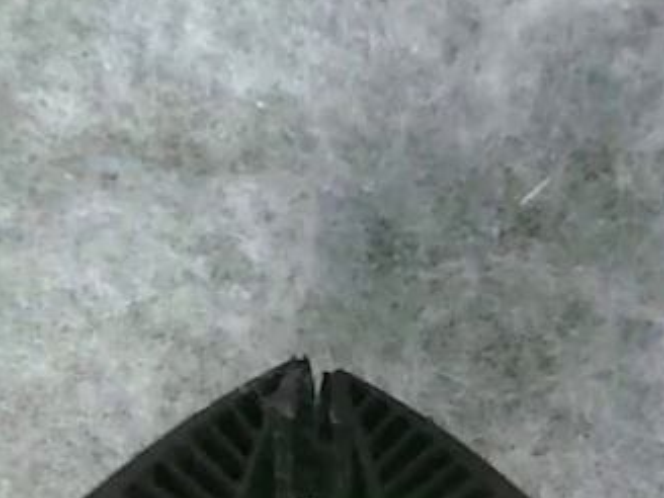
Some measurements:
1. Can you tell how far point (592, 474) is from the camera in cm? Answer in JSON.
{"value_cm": 13.8}
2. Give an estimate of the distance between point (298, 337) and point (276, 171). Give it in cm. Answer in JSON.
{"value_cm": 2.4}
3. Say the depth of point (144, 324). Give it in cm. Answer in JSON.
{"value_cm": 13.0}
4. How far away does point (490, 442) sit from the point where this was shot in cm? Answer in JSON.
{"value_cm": 13.6}
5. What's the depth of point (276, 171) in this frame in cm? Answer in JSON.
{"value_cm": 12.5}
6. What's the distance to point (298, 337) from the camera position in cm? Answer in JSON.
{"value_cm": 13.1}
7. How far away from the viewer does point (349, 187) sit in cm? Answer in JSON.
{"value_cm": 12.6}
